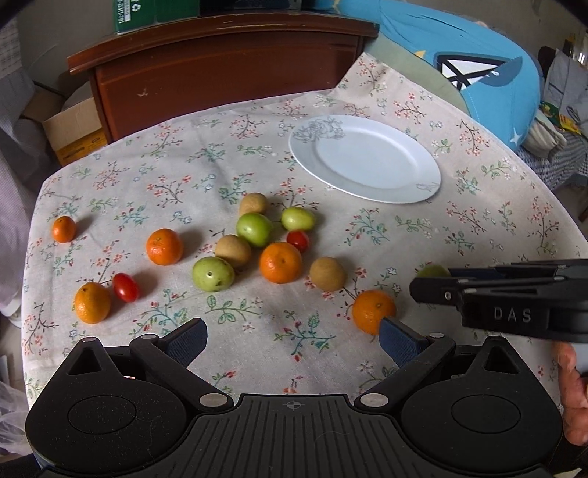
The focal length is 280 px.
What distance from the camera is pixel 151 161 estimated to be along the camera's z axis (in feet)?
1.014

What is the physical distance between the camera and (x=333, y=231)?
0.853 feet

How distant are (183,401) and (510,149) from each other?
0.429 meters

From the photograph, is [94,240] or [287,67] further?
[287,67]

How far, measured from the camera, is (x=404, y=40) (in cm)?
32.2

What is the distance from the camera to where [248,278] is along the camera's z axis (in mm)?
221

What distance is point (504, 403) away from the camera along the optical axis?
4.8 cm

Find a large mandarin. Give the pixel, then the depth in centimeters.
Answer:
[280,262], 20.7 centimeters

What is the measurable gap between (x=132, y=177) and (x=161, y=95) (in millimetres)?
138

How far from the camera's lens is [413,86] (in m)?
0.339

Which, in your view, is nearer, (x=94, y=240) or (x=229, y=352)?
(x=229, y=352)

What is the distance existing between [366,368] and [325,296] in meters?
0.067

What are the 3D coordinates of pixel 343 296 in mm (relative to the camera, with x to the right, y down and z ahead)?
(39, 34, 220)

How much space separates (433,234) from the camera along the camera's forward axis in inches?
10.67

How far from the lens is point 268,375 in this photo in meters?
0.176

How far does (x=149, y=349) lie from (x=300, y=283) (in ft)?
0.500

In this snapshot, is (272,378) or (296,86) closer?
(272,378)

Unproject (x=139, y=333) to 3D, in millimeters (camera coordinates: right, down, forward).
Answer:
(-121, 62, 182)
